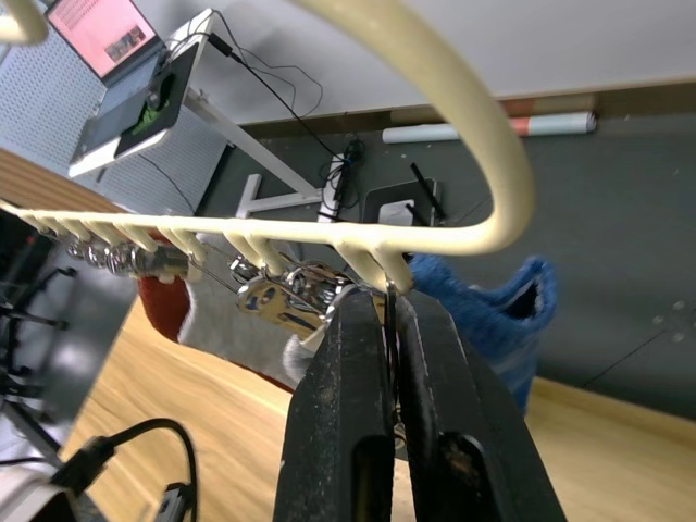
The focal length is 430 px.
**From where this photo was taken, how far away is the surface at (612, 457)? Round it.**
26 cm

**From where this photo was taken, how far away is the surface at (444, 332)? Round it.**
7 cm

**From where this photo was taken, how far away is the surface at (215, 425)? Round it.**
44 cm

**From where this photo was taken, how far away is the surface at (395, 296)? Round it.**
9 cm

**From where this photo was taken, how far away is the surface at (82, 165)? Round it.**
120 cm

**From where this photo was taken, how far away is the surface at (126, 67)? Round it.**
124 cm

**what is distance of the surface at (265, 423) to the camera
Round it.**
40 cm

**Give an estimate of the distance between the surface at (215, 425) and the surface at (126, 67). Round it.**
120 cm

